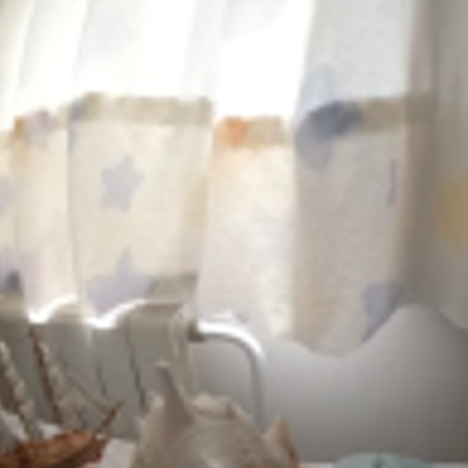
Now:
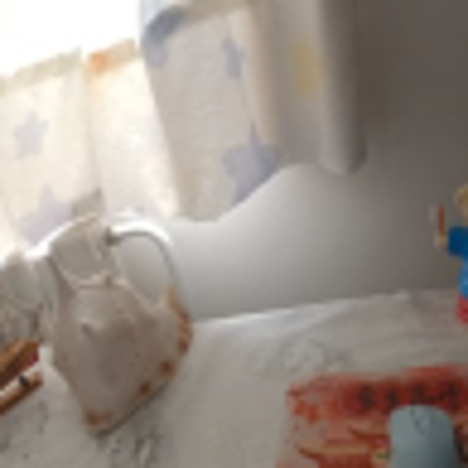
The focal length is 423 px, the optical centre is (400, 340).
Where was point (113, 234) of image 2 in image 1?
[198, 330]
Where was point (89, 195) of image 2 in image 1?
[173, 276]
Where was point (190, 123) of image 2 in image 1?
[340, 246]
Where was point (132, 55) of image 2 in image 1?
[278, 139]
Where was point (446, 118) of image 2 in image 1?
out of view
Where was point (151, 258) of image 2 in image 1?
[234, 367]
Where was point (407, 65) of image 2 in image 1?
out of view
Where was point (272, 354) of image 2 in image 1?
out of view
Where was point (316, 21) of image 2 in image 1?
out of view
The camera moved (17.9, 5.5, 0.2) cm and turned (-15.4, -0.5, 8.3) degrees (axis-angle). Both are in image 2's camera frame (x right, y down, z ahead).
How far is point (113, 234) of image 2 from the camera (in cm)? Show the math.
Match in image 1: (198, 330)
Lens distortion: too large to triangulate
Depth ≈ 58.8 cm
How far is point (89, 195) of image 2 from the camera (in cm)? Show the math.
Match in image 1: (173, 276)
Lens distortion: too large to triangulate
Depth ≈ 56.8 cm
